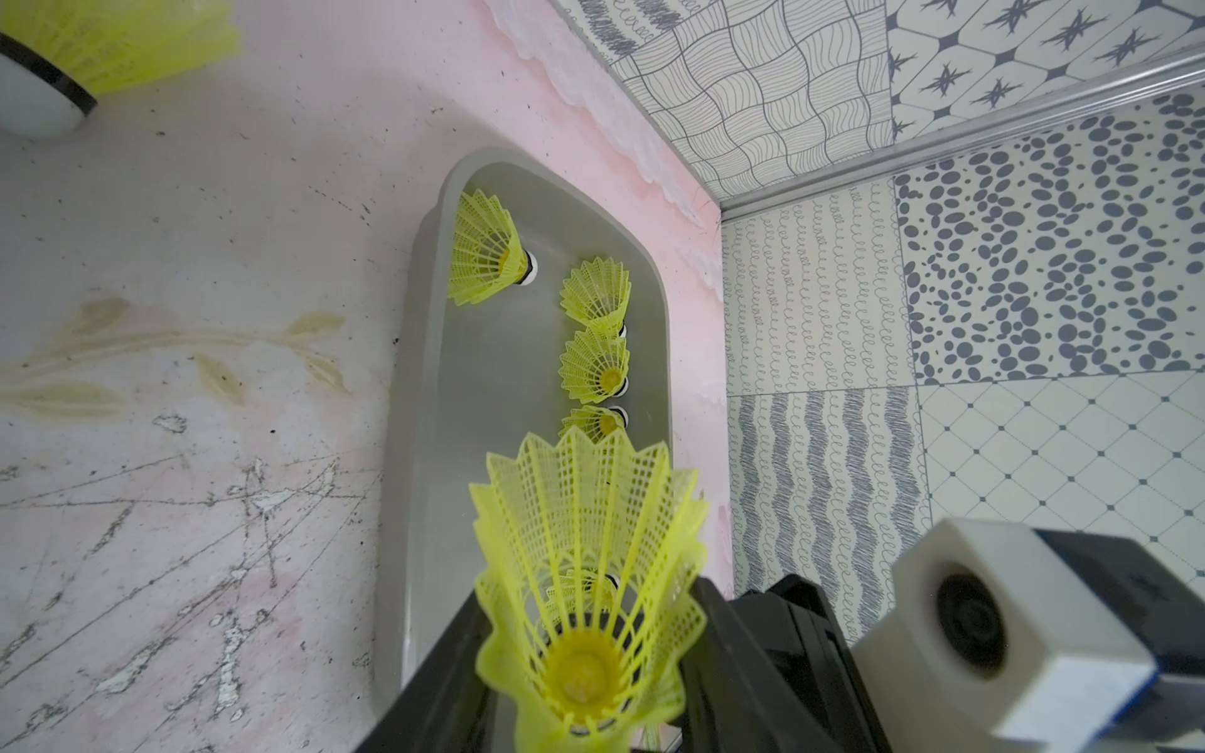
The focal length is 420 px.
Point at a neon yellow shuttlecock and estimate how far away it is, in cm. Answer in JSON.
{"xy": [587, 524], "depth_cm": 11.5}
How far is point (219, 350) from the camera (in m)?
0.189
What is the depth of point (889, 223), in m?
0.673
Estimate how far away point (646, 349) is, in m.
0.418
